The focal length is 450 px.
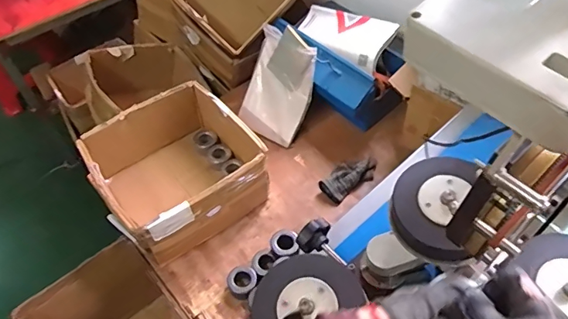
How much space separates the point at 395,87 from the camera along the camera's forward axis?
1.07m

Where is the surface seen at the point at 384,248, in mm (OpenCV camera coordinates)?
(142, 125, 637)

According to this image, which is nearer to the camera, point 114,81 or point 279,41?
point 279,41

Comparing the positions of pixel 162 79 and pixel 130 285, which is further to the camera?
pixel 162 79

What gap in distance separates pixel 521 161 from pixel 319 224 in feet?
1.14

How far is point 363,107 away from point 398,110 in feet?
0.62

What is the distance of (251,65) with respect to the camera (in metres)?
1.28

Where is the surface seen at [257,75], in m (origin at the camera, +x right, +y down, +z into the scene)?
(-0.072, -0.226, 1.210)

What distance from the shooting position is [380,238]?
2.111ft

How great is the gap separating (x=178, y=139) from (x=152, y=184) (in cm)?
14.7

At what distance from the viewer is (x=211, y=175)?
113.1cm

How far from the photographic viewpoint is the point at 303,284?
53.5 centimetres

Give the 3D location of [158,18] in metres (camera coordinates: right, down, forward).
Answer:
(-0.479, -0.535, 1.714)

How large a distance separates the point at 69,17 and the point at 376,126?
3.808 ft

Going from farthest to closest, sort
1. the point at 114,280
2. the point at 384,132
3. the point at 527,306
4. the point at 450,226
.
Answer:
the point at 384,132 > the point at 114,280 > the point at 450,226 > the point at 527,306

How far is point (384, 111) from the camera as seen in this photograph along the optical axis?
1.22 metres

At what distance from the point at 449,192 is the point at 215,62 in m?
0.99

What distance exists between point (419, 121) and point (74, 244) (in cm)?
178.2

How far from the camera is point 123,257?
105.8cm

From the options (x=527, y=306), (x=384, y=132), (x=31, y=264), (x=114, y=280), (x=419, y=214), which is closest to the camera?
(x=527, y=306)

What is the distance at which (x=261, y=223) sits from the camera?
1.05m

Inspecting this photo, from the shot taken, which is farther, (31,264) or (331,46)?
(31,264)

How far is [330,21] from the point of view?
4.044 ft
